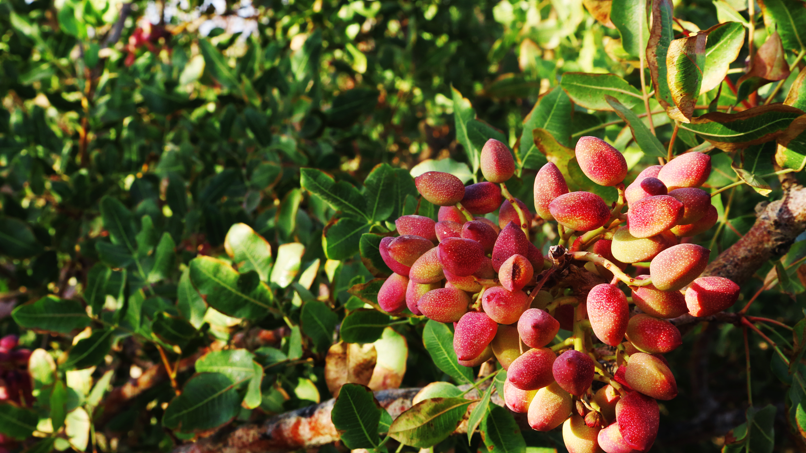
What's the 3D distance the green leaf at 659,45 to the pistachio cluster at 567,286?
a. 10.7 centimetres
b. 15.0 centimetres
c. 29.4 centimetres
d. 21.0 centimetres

a

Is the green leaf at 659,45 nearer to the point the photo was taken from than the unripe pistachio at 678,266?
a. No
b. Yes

a

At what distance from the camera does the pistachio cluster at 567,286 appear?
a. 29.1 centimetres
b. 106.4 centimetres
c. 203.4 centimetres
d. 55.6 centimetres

a

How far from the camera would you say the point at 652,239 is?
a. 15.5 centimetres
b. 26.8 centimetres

b

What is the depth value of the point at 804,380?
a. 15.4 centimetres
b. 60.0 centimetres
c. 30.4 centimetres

c

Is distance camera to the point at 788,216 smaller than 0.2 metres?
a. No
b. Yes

a

